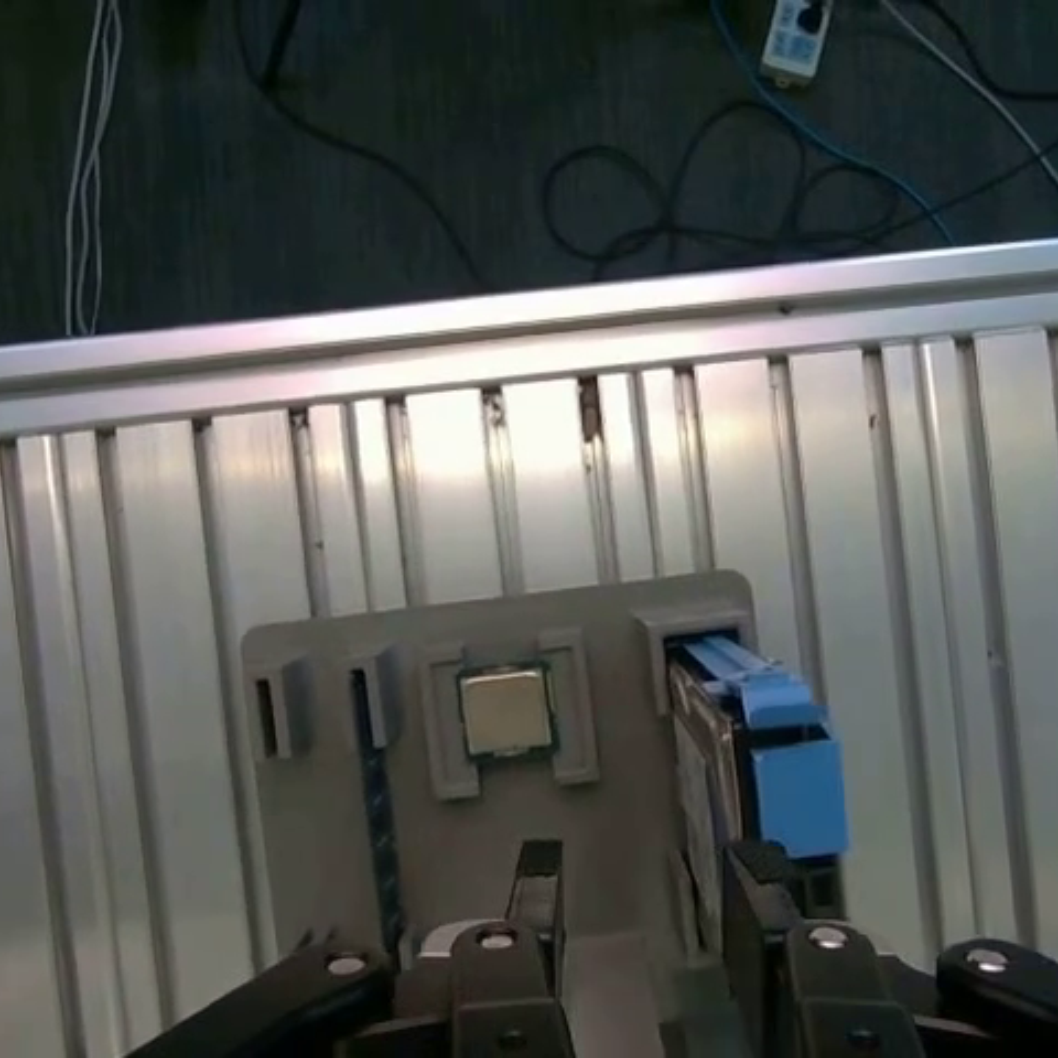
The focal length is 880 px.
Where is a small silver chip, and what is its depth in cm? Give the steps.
Pixel: (501, 699)
Edge pixels: (461, 716), (547, 708)
Apparent span = √((547 - 461)² + (716 - 708)²) = 86 px
Physical span ≈ 3.3 cm
Depth = focal length × physical span / apparent span = 880 × 3.3 / 86 = 33.8 cm
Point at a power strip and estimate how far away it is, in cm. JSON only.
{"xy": [796, 38], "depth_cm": 119.7}
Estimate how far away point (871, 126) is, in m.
1.215
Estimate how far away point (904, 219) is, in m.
1.214
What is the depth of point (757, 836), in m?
0.203
